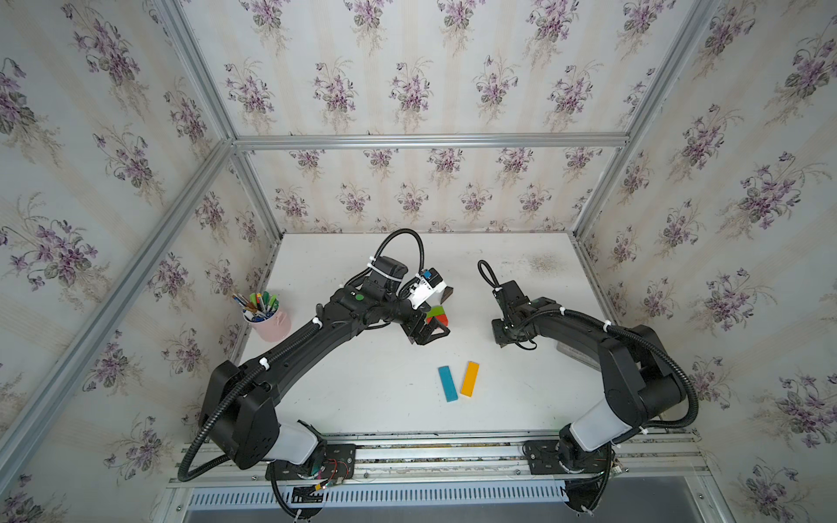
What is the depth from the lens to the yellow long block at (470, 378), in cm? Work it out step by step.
Physical span ≈ 9.0 cm
Edges: (466, 395), (473, 361)
Span in pixels = √((473 − 466)² + (395 − 361)²) = 35 px
Focal length ≈ 320 px
Depth = focal length × physical span ÷ span in pixels = 320 × 9.0 ÷ 35 = 82.3 cm
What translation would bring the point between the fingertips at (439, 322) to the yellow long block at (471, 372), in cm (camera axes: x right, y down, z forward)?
9.7, 16.2, 12.4
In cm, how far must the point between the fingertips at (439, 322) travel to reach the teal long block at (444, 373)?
19.6
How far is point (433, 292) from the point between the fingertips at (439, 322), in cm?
10.8
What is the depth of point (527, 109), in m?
0.93
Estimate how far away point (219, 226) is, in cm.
92.3
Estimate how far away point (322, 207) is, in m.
1.17
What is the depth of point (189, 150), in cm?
80.3
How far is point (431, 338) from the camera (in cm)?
69.0
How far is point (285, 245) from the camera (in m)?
1.21
